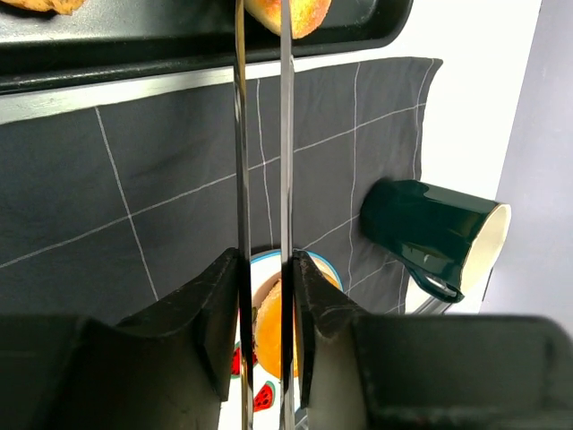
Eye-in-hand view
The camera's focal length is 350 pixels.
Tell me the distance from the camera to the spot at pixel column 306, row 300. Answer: ~9.0 centimetres
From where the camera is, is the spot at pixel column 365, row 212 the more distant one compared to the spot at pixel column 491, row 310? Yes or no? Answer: No
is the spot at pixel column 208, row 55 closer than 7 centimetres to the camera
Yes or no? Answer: No
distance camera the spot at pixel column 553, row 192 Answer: ~59.1 centimetres
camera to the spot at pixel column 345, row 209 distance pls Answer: ~32.7 centimetres
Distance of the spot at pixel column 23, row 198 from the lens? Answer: ~16.1 centimetres
